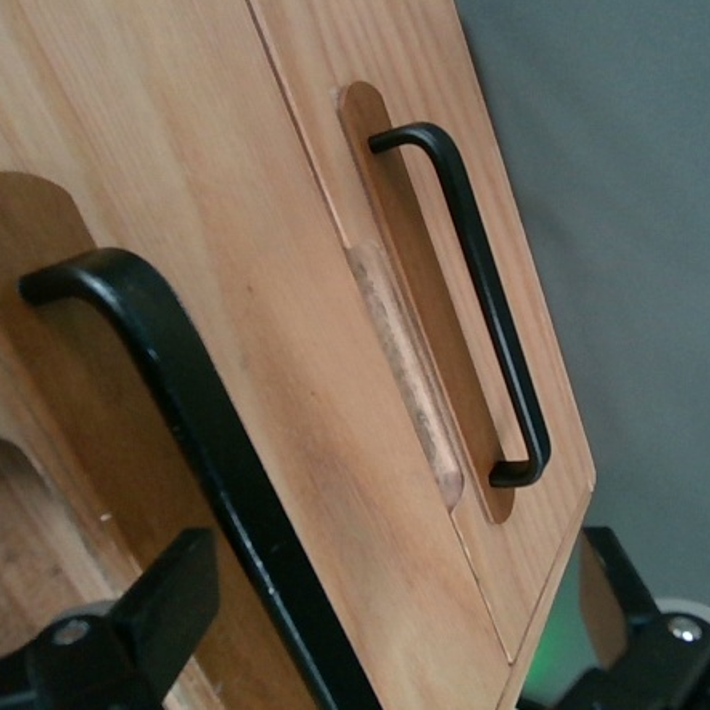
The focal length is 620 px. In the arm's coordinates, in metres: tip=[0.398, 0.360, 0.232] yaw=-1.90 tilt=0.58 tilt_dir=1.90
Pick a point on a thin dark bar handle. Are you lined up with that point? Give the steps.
Thin dark bar handle: at (181, 407)
Going straight down, the gripper lands at: (612, 238)
Gap right in the image ≈ -0.029 m
Gap up in the image ≈ 0.049 m (measured parallel to the ground, though from here the point appears below the landing spot)
Image right, in the arm's axes = (cos(yaw), sin(yaw)) = (cos(-1.90), sin(-1.90)) = (-0.323, -0.946)
Image up, in the arm's axes = (-sin(yaw), cos(yaw)) = (0.946, -0.323)
Move = gap right · image right + gap up · image up = -0.029 · (-0.323, -0.946) + 0.049 · (0.946, -0.323) = (0.056, 0.012) m
Target = tip + move = (0.398, 0.360) + (0.056, 0.012) = (0.454, 0.372) m
Distance to move = √(0.056² + 0.012²) = 0.057 m
Lined up (within 0.02 m)? 0.057 ≥ 0.02, so no
